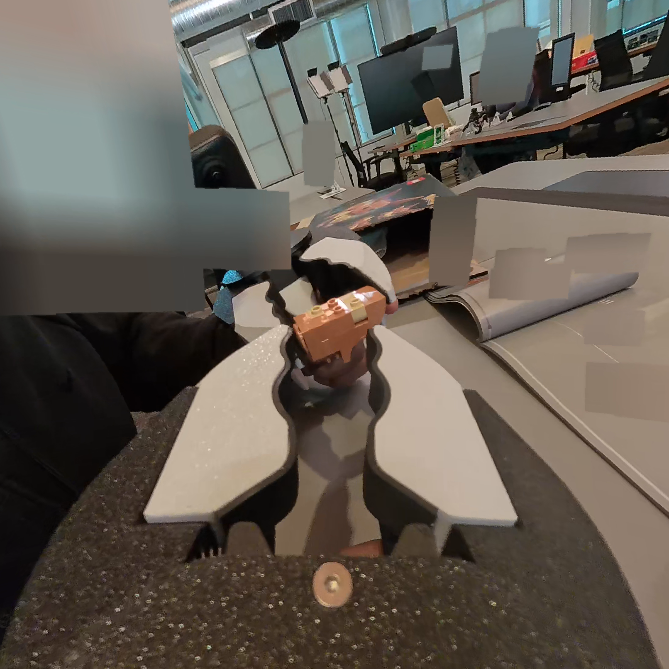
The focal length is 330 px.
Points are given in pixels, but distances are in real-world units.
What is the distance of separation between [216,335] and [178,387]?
73 millimetres

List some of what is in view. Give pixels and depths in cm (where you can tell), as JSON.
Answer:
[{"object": "open grey booklet", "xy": [579, 343]}, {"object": "colourful box", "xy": [377, 210]}, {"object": "assembly", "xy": [338, 326], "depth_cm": 13.8}]

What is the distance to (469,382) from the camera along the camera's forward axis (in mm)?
254

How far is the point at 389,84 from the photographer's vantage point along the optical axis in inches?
197.84

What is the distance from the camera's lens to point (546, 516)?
0.203ft

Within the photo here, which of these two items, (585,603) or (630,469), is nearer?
(585,603)

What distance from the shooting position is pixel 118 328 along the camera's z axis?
337 millimetres

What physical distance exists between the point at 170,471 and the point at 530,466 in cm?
7.7

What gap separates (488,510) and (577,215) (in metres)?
0.514

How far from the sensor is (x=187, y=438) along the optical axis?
2.98 inches

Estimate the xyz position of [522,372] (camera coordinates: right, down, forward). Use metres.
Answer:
(0.129, 0.027, 0.232)

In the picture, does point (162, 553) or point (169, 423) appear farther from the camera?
point (169, 423)

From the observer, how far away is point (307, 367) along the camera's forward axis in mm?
244

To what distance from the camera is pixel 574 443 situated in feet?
0.609

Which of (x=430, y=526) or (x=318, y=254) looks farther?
(x=318, y=254)

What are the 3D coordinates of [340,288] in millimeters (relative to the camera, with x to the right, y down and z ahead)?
(3, -26, 196)

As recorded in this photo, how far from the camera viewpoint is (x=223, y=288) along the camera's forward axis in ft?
0.808

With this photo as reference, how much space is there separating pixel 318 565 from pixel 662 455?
0.656 ft
